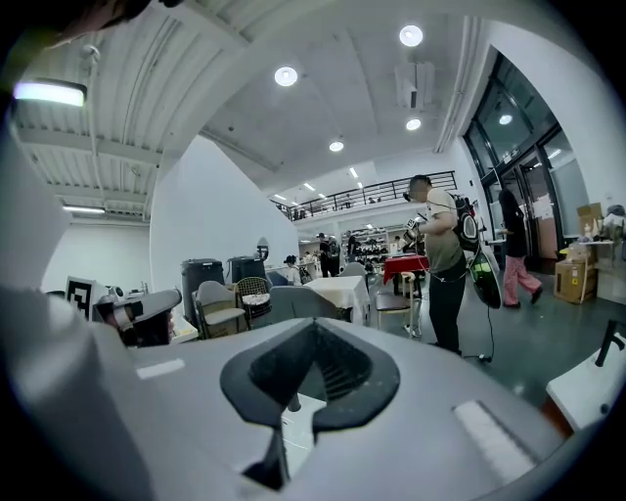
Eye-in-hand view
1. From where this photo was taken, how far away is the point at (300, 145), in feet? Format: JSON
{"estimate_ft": 18.1}
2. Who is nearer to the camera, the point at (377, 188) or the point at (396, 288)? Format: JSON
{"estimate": "point at (396, 288)"}
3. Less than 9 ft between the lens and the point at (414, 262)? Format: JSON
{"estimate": true}
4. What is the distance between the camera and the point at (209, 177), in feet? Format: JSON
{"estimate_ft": 8.0}
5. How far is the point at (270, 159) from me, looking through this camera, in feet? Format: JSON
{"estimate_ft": 20.8}
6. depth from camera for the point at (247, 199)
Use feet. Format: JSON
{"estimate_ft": 11.1}
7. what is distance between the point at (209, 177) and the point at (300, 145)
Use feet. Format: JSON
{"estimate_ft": 14.6}
